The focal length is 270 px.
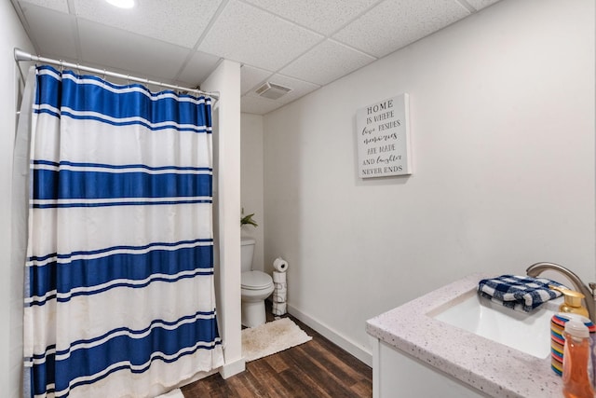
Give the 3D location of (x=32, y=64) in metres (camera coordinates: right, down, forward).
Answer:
(-1.52, -0.77, 1.54)

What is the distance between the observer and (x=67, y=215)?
141 cm

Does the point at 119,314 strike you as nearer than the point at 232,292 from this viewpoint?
Yes

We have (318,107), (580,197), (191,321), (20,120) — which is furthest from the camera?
(318,107)

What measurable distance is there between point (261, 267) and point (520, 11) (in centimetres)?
298

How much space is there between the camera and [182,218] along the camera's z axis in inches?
69.7

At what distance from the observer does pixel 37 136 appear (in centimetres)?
135

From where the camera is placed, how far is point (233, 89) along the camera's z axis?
1892mm

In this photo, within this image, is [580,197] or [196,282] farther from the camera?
[196,282]

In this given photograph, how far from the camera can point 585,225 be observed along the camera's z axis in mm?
1060

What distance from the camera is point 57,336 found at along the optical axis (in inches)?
54.1

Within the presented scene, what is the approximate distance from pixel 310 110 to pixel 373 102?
2.41ft

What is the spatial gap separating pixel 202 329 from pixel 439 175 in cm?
178

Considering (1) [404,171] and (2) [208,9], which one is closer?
(2) [208,9]

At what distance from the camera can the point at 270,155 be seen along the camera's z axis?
3062 mm

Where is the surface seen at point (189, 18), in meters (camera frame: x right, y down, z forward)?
(-0.57, -0.94, 1.41)

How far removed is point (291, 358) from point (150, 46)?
7.69ft

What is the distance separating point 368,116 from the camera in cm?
189

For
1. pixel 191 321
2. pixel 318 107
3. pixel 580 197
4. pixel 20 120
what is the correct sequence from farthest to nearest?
pixel 318 107 → pixel 191 321 → pixel 20 120 → pixel 580 197

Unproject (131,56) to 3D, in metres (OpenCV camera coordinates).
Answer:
(-1.10, -0.94, 1.79)

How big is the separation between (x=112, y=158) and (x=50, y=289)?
749 mm

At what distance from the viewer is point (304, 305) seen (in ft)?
8.53

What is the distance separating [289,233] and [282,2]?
6.49 feet
